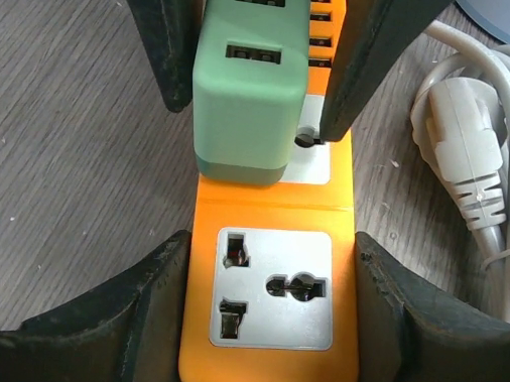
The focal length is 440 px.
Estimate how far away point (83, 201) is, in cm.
15.9
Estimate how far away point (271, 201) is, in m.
0.131
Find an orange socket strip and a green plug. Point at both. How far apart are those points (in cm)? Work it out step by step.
Orange socket strip: pixel (280, 378), depth: about 11.2 cm
Green plug: pixel (250, 67), depth: about 9.3 cm
Offset across the image: about 7.5 cm
Depth offset = 11.2 - 9.3 = 1.9 cm
Straight-line distance = sqrt(offset across the image^2 + depth offset^2) = sqrt(7.5^2 + 1.9^2) = 7.7 cm
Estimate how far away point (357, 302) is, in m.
0.120
